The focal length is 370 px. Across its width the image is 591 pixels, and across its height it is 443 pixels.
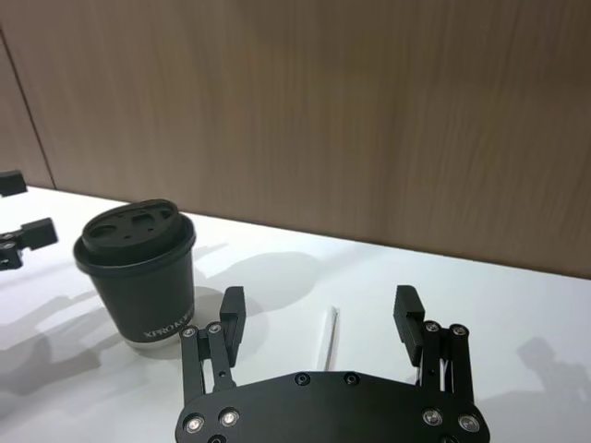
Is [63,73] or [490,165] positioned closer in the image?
[490,165]

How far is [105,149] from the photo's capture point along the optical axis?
1.666ft

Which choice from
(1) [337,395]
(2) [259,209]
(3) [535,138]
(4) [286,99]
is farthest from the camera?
(2) [259,209]

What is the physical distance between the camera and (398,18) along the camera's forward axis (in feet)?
1.056

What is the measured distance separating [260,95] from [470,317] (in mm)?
306

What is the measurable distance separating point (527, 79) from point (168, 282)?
343 millimetres

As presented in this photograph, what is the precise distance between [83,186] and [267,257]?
337 millimetres

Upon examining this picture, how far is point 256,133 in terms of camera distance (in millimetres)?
420

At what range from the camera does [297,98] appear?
0.385m

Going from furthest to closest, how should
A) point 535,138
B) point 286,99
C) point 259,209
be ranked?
1. point 259,209
2. point 286,99
3. point 535,138

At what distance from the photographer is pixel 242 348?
11.90 inches

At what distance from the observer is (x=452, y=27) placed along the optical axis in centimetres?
31.2

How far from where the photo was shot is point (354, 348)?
0.301 metres

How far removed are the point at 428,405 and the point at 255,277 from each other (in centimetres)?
30.0

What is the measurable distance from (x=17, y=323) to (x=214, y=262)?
19.0 cm

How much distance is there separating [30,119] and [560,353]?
70.3 centimetres

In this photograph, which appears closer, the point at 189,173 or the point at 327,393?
the point at 327,393

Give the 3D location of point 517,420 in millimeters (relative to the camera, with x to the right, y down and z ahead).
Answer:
(149, 134, 242)

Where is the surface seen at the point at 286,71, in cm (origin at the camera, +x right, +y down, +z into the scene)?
(-0.9, -15.5, 37.6)

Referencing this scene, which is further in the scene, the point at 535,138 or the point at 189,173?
the point at 189,173

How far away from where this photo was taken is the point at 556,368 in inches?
10.94

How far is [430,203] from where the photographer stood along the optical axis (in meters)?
0.393

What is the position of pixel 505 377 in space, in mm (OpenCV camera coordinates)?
(158, 118, 272)
